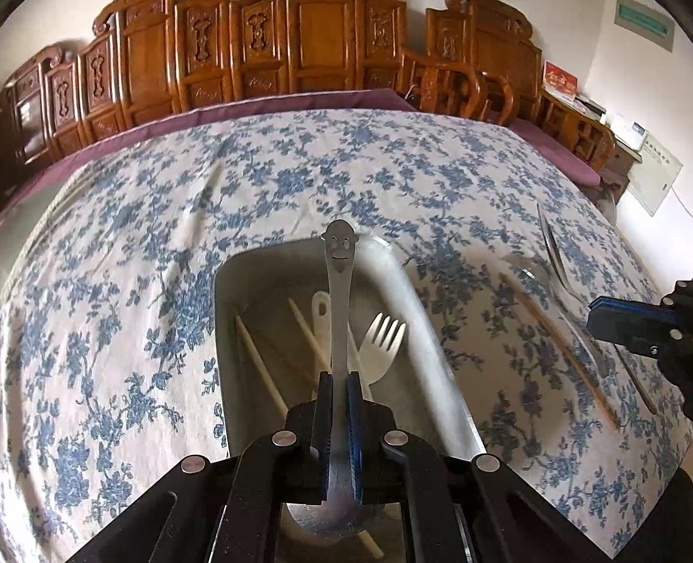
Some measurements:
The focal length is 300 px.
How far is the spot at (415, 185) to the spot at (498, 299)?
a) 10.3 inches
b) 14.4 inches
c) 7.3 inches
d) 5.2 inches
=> c
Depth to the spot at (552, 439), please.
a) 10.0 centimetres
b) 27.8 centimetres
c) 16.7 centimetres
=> c
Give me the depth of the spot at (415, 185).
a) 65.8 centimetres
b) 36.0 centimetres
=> b
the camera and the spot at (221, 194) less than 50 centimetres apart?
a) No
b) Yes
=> b
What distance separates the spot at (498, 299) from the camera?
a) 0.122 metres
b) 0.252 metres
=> b
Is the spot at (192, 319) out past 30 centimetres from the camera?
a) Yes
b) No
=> b
